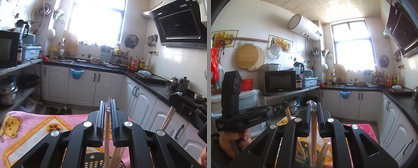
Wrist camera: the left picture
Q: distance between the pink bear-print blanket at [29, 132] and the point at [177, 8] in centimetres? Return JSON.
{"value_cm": 164}

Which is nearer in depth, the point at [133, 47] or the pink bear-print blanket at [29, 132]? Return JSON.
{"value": "pink bear-print blanket at [29, 132]"}

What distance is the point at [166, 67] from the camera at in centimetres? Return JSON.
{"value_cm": 137}

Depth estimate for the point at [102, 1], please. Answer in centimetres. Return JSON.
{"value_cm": 173}

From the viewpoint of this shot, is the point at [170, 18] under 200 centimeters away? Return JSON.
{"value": true}

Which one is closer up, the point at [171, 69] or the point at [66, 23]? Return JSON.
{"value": "point at [171, 69]"}

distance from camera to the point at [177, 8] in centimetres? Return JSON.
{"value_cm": 71}

